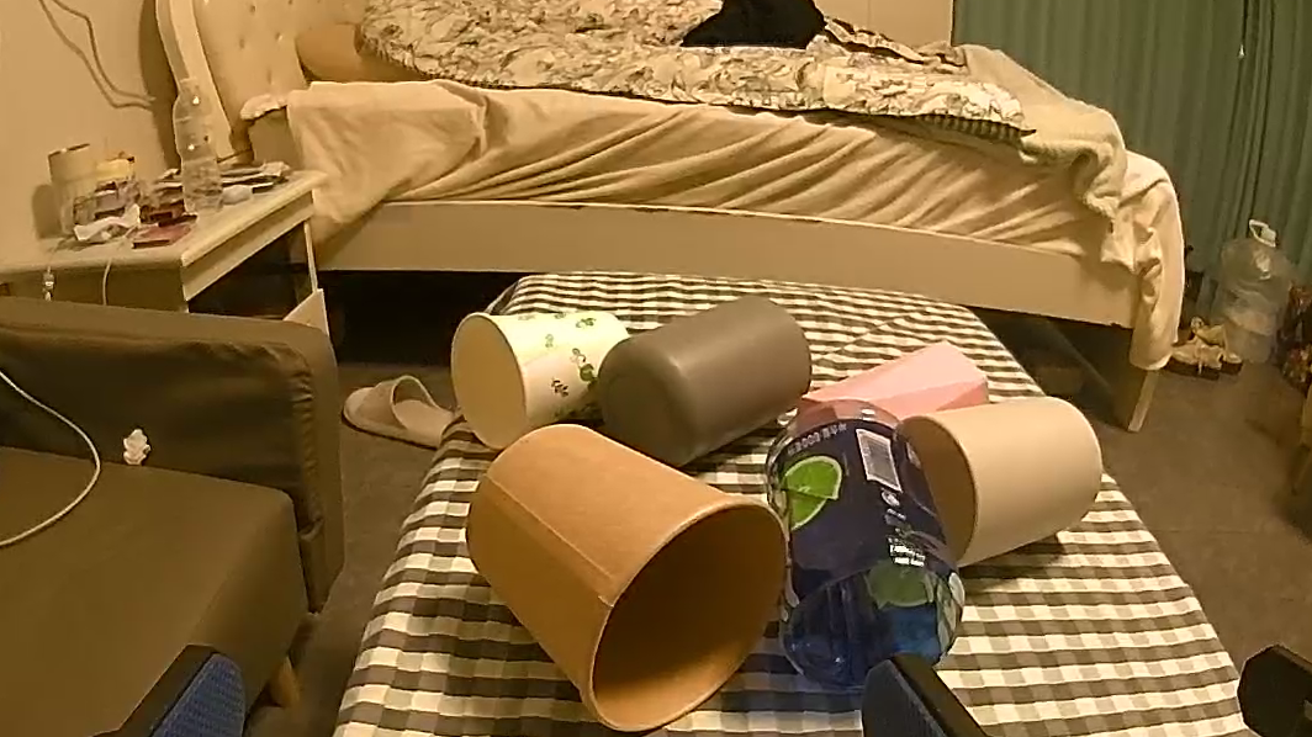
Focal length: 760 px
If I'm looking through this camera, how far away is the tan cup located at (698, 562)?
It's 26.9 cm away.

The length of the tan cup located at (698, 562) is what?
around 11.5 cm

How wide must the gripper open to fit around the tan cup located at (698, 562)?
I'd estimate 7.3 cm.

